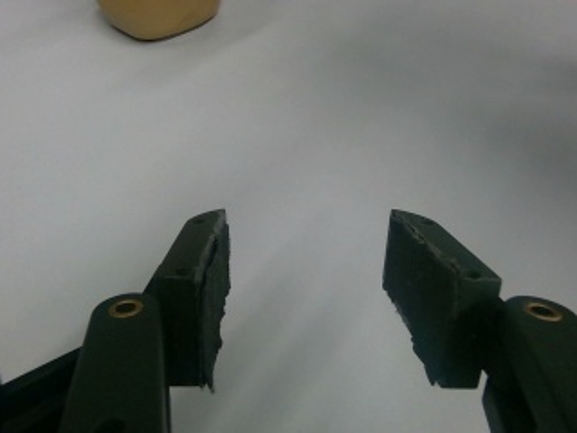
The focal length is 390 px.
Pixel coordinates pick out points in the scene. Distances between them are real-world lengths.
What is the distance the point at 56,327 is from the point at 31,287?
0.071 feet

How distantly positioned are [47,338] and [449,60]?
1.021ft

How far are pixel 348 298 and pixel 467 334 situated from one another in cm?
11.2

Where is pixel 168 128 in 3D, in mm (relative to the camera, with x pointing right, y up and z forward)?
(-68, 49, 218)

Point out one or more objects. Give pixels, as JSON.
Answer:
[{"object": "cup", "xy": [155, 17]}]

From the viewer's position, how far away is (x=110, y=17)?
24.1 cm

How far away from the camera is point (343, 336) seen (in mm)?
176

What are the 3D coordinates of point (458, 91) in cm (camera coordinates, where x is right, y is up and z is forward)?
(12.1, 8.9, 28.2)

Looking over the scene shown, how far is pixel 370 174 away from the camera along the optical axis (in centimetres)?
22.8

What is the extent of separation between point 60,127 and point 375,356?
0.198 metres

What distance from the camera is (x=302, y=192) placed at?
0.212 m

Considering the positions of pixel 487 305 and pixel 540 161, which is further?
pixel 540 161

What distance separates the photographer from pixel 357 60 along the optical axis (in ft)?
0.918

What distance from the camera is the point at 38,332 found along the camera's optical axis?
153 millimetres

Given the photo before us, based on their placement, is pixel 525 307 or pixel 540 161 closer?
pixel 525 307

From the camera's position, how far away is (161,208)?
19.2 centimetres

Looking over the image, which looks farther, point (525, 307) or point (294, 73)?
point (294, 73)

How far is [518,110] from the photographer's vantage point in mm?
282
